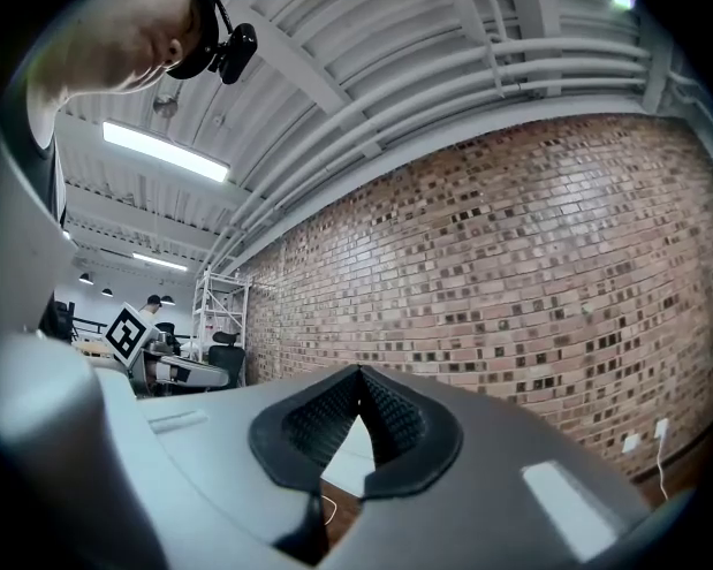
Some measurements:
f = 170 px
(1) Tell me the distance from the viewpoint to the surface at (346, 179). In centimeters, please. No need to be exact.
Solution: About 150 cm
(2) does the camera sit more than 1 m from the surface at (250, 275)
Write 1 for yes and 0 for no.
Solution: 1
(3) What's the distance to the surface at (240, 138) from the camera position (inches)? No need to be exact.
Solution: About 50 in
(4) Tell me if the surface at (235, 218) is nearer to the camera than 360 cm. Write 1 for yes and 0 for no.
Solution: 1
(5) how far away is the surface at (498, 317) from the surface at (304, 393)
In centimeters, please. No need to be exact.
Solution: About 91 cm
